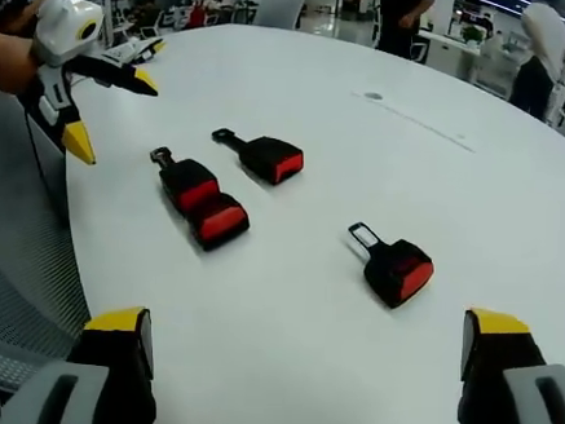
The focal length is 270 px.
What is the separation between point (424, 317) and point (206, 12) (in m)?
4.47

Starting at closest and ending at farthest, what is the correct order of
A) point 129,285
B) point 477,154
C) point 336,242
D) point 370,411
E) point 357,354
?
point 370,411
point 357,354
point 129,285
point 336,242
point 477,154

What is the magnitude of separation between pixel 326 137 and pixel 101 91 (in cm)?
65.2

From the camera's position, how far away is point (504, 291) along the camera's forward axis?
0.698 ft

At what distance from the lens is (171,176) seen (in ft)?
0.92

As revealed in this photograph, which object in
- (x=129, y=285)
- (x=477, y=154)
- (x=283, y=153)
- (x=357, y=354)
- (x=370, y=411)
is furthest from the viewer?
(x=477, y=154)

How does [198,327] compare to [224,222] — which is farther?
[224,222]

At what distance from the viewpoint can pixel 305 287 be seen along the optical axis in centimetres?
22.6

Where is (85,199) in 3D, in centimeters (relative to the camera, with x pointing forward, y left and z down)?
(28.9, 25.5, -1.3)

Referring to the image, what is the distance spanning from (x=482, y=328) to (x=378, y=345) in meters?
0.12

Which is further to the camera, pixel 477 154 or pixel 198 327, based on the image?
pixel 477 154

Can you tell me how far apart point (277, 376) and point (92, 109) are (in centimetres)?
65.9

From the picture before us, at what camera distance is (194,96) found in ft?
1.67

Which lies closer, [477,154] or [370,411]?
[370,411]

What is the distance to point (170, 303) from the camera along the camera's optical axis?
0.21 meters

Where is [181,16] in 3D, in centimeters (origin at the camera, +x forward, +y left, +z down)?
(318.7, 157.9, -295.4)

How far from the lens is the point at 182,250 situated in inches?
9.76

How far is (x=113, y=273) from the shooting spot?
220 mm

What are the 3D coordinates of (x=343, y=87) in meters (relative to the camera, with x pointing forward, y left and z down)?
(0.577, -0.139, -0.288)

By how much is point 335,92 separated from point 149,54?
0.65 metres

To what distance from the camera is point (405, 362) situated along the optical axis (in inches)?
6.82

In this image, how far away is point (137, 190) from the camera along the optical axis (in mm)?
307

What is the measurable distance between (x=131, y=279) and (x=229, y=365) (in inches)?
4.68
